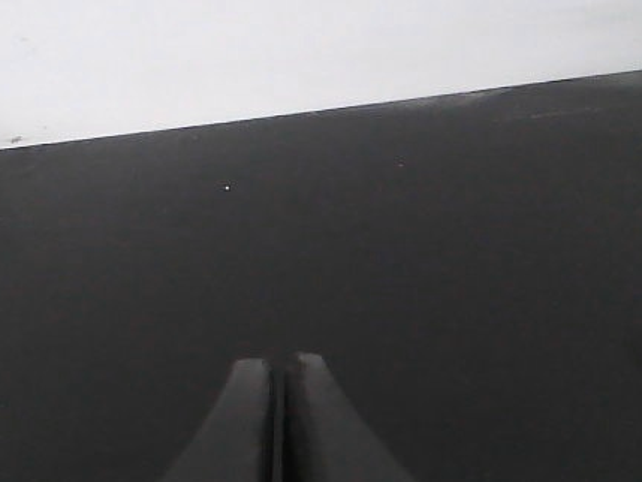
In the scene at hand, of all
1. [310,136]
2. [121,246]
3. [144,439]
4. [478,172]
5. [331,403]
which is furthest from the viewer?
[310,136]

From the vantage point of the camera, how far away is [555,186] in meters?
0.620

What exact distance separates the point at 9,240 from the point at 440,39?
0.444 m

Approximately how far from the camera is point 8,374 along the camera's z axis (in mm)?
495

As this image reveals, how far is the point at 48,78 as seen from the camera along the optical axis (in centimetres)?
71.9

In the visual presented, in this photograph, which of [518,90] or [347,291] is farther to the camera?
[518,90]

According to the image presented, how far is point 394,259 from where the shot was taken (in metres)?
0.561

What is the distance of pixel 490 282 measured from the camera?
1.747 feet

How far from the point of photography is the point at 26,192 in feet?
2.246

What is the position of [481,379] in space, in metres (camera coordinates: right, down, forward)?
(0.097, 0.084, 0.462)

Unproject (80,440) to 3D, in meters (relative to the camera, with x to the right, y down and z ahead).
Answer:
(-0.145, 0.121, 0.445)

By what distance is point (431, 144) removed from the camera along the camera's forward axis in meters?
0.689

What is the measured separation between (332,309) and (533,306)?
134mm

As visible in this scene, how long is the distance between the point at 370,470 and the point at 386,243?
19.42 inches

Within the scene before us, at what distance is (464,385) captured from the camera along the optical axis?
18.04 inches

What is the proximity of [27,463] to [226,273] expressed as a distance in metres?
0.196

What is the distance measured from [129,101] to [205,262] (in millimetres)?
253

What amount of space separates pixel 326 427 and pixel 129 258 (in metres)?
0.515

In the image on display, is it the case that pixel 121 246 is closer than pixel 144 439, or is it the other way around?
pixel 144 439

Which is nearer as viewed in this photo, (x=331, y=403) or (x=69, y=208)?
(x=331, y=403)

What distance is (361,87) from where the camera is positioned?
2.478 ft

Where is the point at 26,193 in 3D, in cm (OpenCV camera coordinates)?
(-27.6, -4.4, 68.2)

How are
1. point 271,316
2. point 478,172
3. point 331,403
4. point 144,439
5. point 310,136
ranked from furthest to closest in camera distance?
point 310,136 → point 478,172 → point 271,316 → point 144,439 → point 331,403
